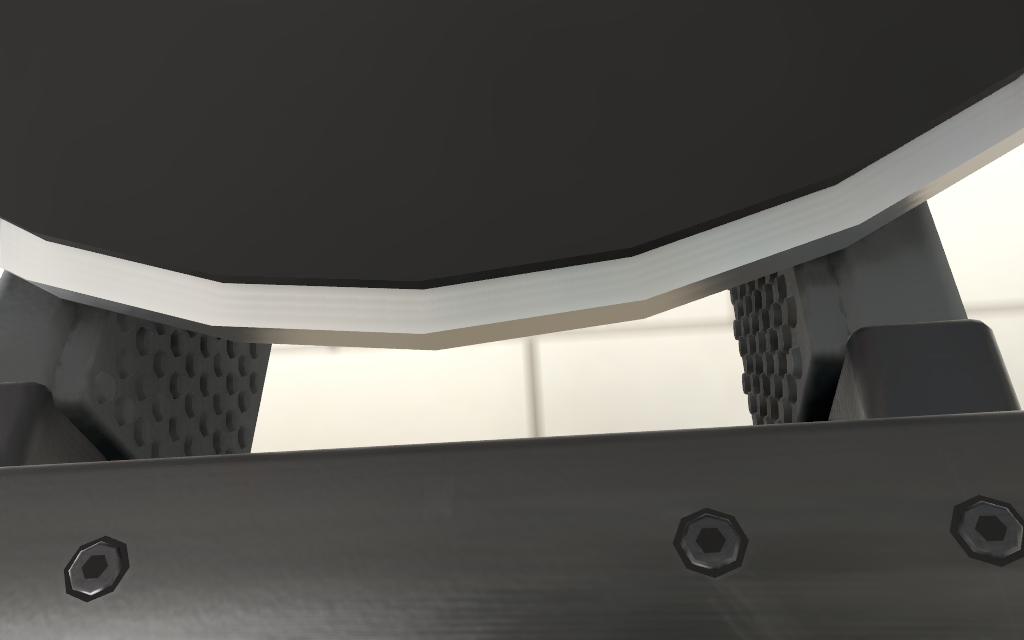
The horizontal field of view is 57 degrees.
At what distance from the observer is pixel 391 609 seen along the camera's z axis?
0.206 feet

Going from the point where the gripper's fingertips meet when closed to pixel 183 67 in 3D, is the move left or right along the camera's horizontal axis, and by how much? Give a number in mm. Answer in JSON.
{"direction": "left", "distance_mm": 27}

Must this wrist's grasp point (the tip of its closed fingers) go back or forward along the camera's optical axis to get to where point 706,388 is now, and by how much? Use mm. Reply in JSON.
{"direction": "forward", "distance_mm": 216}

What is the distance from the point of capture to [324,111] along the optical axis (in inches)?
3.37

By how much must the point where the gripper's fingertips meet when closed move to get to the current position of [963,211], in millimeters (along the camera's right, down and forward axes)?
(163, -13, 203)

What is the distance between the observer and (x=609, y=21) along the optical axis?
85 millimetres

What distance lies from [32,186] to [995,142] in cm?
8.5

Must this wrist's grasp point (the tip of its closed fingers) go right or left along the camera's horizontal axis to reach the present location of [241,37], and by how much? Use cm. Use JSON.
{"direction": "left", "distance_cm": 2.1}

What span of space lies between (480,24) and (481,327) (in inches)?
1.11

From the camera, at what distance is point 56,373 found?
0.289ft

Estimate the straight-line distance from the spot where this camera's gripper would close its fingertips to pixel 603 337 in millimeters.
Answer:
225

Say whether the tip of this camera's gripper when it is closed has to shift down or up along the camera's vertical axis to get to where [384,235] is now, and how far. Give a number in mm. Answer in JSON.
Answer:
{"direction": "down", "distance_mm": 18}

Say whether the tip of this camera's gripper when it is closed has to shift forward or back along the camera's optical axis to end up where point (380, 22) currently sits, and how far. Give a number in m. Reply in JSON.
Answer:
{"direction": "back", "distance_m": 0.041}

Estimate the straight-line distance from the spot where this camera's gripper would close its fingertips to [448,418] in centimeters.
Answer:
23.6

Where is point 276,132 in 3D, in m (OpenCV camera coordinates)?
(-0.021, -0.017, 0.086)

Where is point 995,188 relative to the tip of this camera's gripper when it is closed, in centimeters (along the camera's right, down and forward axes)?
(17.3, -2.1, 20.2)

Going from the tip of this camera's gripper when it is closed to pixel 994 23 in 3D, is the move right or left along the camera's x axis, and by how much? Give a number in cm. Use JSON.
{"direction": "right", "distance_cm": 4.5}

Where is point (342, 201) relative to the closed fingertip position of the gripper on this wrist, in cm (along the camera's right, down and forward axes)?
(-1.1, 1.5, -4.6)

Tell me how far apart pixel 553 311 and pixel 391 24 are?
31 millimetres

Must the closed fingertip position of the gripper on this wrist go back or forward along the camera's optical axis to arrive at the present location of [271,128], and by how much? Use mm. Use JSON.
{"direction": "back", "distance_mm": 43}
